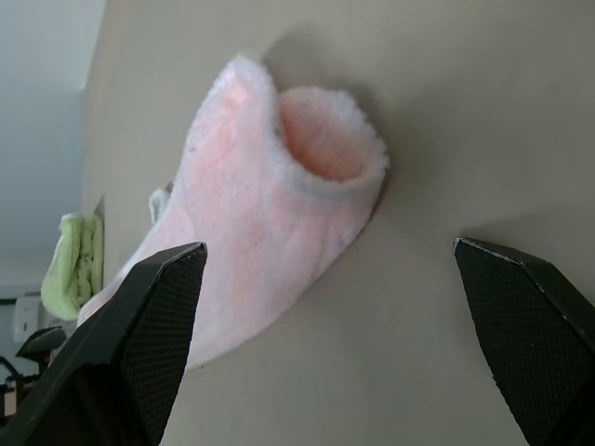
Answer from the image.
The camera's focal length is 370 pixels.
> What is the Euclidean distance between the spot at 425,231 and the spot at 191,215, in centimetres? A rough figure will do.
Approximately 11 centimetres.
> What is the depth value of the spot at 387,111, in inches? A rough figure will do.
Roughly 5 inches.
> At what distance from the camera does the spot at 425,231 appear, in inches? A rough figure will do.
The camera is 4 inches from the spot at 425,231.
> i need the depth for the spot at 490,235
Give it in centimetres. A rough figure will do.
It's 10 centimetres away.
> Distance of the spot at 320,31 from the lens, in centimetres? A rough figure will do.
The camera is 15 centimetres from the spot at 320,31.
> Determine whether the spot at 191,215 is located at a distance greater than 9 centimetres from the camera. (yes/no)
Yes
